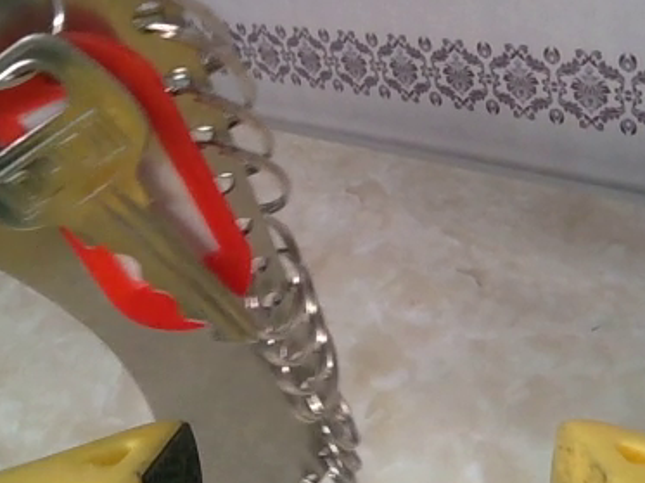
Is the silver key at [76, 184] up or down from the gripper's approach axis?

up

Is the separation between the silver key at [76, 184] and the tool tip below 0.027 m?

no

